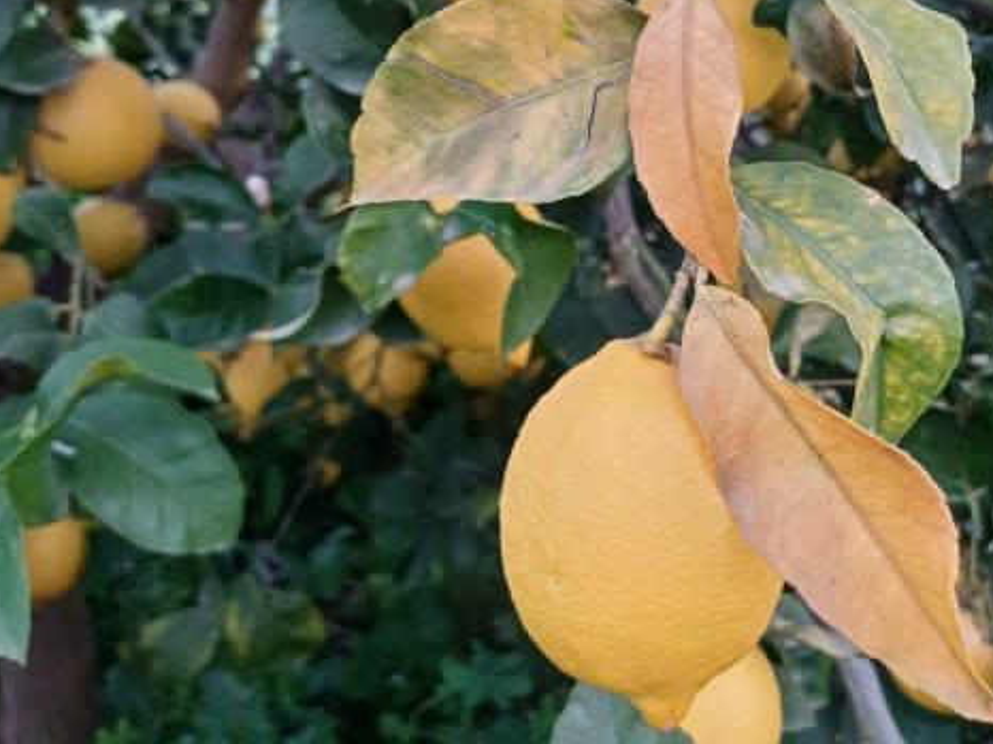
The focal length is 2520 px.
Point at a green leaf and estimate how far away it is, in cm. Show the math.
Position in the image: (857, 280)
Edge pixels: (768, 165), (940, 389)
Span in the image = √((940 − 768)² + (389 − 165)²) = 282 px
Physical span ≈ 6.7 cm
Depth = focal length × physical span ÷ span in the image = 2520 × 6.7 ÷ 282 = 59.9 cm
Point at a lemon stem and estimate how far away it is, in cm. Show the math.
Position in the image: (670, 308)
Edge pixels: (650, 352), (693, 259)
Span in the image = √((693 − 650)² + (352 − 259)²) = 102 px
Physical span ≈ 2.6 cm
Depth = focal length × physical span ÷ span in the image = 2520 × 2.6 ÷ 102 = 64.2 cm
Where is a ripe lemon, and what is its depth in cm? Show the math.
Position in the image: (627, 538)
Edge pixels: (580, 367), (678, 721)
Span in the image = √((678 − 580)² + (721 − 367)²) = 367 px
Physical span ≈ 8.9 cm
Depth = focal length × physical span ÷ span in the image = 2520 × 8.9 ÷ 367 = 61.1 cm
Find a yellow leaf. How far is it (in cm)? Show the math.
Position in the image: (832, 508)
Edge pixels: (691, 312), (989, 721)
Span in the image = √((989 − 691)² + (721 − 312)²) = 506 px
Physical span ≈ 10.9 cm
Depth = focal length × physical span ÷ span in the image = 2520 × 10.9 ÷ 506 = 54.3 cm
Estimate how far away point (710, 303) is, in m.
0.58
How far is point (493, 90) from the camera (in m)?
0.60
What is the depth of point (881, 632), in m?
0.53
